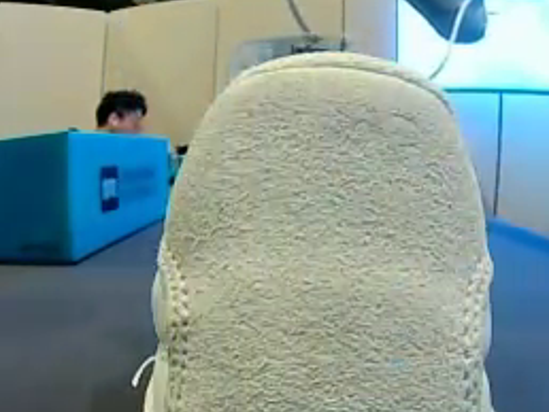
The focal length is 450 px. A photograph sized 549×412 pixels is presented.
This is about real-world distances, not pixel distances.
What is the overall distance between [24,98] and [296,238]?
9.156ft

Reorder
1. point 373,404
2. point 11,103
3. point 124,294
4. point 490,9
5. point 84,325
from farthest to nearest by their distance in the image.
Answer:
point 11,103
point 490,9
point 124,294
point 84,325
point 373,404

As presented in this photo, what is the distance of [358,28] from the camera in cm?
218.7

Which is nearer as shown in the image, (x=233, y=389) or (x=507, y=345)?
(x=233, y=389)

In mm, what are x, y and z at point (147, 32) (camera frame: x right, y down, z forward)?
(-819, -1125, 2668)

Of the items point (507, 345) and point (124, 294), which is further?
point (124, 294)

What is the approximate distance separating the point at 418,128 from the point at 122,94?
2.003 m

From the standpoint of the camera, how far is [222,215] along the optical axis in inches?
3.52

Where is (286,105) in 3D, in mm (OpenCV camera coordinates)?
(2, -21, 93)

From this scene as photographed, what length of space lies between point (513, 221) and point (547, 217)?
186mm

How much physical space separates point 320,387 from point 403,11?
2.102 m

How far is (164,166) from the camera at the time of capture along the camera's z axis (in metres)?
0.770

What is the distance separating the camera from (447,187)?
3.50 inches

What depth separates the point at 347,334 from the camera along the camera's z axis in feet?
0.260

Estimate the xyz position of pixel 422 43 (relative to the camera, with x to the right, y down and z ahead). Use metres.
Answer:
(0.628, -0.737, 1.825)

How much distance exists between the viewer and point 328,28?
2246mm

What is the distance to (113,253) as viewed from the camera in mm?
502

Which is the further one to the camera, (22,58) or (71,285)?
(22,58)

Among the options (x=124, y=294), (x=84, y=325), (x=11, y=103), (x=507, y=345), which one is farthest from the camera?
(x=11, y=103)

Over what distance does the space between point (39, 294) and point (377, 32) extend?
2.162 meters

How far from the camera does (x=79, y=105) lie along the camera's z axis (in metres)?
2.660

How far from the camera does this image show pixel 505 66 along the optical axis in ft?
5.126

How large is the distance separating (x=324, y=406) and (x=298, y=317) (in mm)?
17
